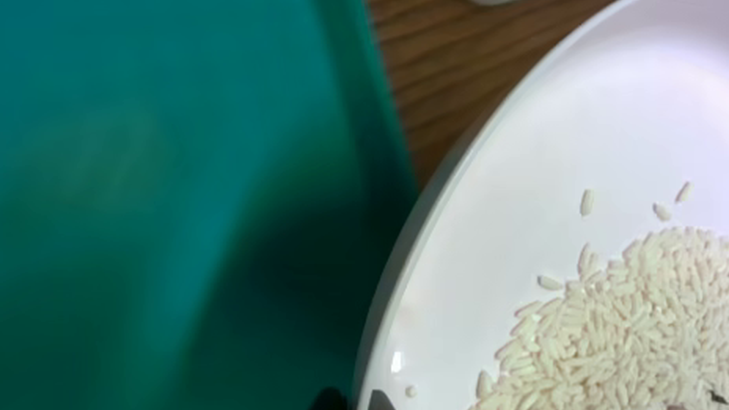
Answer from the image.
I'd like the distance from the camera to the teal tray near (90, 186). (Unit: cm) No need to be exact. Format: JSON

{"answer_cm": 17}

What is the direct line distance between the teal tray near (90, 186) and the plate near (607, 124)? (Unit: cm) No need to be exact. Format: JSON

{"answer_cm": 16}

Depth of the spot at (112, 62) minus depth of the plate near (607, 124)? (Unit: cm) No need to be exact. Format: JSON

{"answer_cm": 5}

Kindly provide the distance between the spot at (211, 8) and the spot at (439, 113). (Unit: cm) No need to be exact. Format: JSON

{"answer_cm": 12}

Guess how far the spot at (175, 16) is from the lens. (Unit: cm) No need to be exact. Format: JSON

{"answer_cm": 19}

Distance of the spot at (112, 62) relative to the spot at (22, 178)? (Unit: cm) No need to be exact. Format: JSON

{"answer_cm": 5}

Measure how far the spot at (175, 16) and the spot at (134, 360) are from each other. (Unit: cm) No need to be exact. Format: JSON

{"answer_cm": 12}

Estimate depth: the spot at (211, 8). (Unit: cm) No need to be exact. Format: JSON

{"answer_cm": 20}

